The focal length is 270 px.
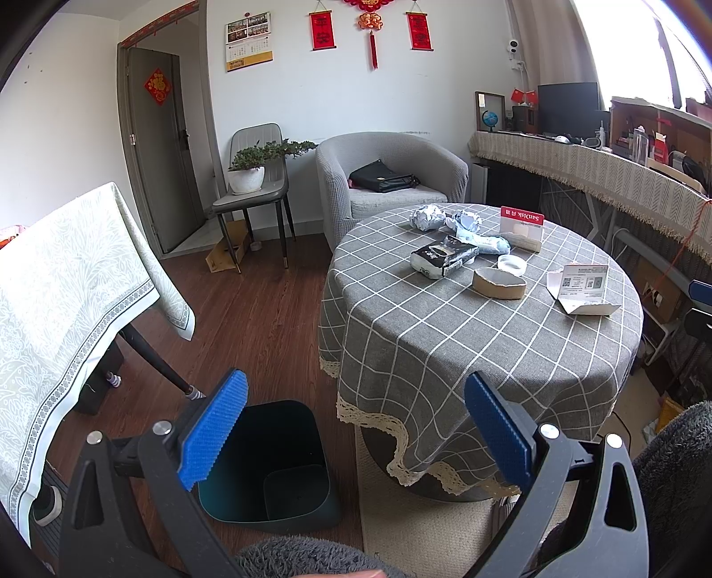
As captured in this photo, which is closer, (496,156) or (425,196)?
(425,196)

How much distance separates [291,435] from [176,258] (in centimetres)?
203.7

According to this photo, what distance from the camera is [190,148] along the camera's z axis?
2182mm

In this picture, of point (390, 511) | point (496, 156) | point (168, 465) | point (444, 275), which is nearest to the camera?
point (168, 465)

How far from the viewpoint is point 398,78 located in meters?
1.33

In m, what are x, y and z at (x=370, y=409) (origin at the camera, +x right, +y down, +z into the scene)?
(0.019, 0.130, 0.292)

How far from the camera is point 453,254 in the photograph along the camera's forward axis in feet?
0.97

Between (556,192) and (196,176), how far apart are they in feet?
10.62

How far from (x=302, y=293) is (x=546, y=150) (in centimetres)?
136.6

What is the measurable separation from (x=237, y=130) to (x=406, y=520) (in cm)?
209.1

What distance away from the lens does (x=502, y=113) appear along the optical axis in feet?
4.60

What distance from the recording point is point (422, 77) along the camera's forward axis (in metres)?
1.32

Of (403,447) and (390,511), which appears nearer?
(403,447)

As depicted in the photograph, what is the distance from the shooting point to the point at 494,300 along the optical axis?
268 millimetres

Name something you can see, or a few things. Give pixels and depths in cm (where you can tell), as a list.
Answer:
- pale patterned cloth (66, 289)
- floor (249, 311): 119.8 cm

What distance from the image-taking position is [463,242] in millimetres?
340

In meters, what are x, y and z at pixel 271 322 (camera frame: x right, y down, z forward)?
(-0.346, 0.117, 1.115)

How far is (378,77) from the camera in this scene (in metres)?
1.32
